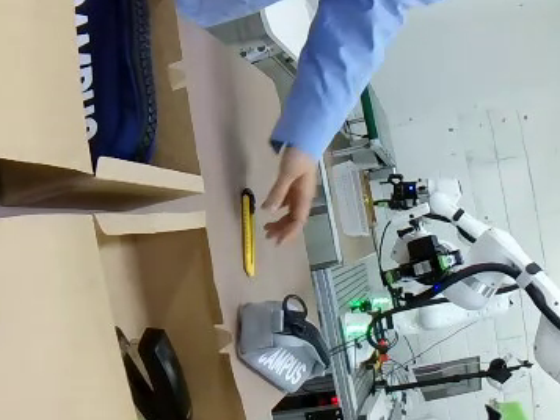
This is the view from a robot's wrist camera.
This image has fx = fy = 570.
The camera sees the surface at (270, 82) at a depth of 116.5 cm.
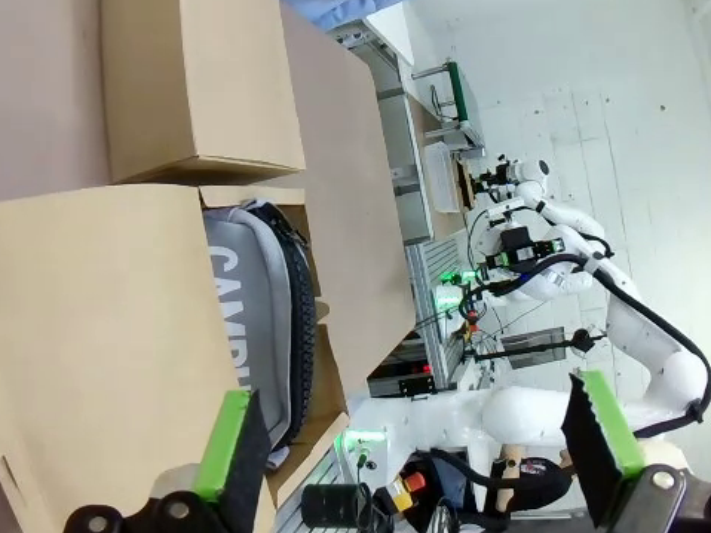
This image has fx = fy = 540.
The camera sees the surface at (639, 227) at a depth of 320.7 cm.
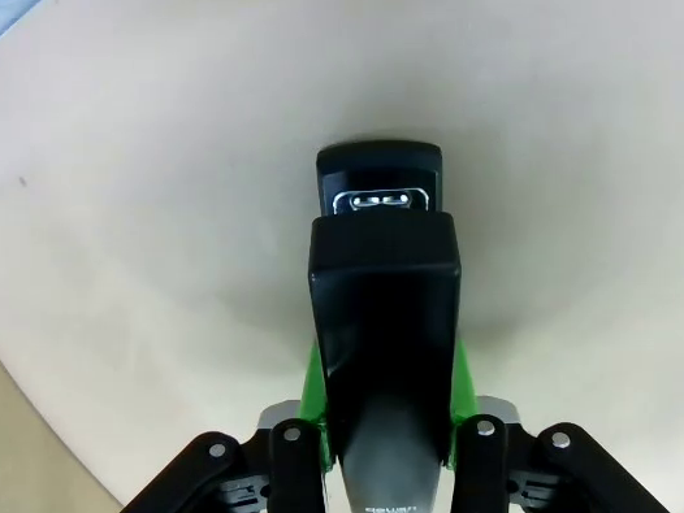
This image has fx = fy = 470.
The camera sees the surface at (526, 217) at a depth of 12.8 cm.
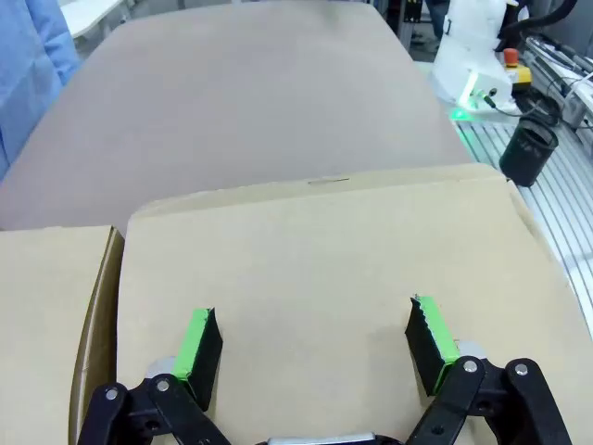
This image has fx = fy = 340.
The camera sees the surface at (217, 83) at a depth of 42.0 cm.
